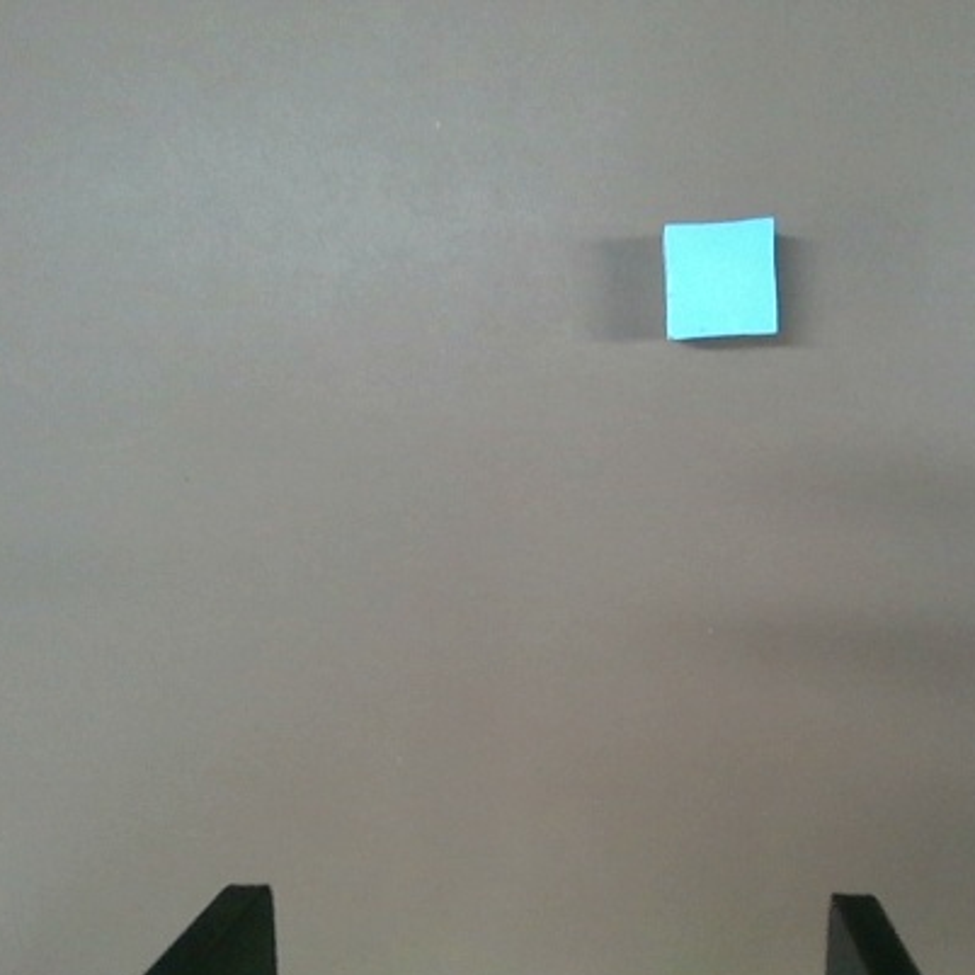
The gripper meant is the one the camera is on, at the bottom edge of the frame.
Q1. How far forward, along the gripper's axis, is the blue block near [719, 265] from the tips of the jaws? (in mm) A rough figure will do. Number only.
A1. 352

Q2. lateral/vertical alignment correction for the blue block near [719, 265]
(in mm) A rough figure will do.
A2. right: 67, then up: 205

